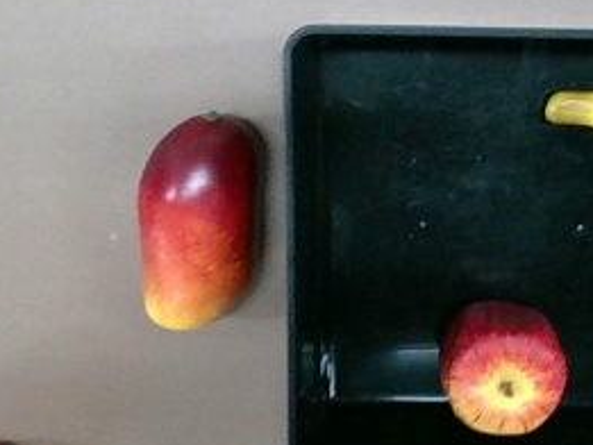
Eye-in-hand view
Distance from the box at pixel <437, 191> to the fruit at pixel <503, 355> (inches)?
Approximately 3.9 inches
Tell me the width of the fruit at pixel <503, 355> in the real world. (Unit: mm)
Approximately 65 millimeters
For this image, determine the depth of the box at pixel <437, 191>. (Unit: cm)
Approximately 49.8 centimeters
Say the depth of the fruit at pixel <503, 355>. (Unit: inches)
Approximately 18.1 inches
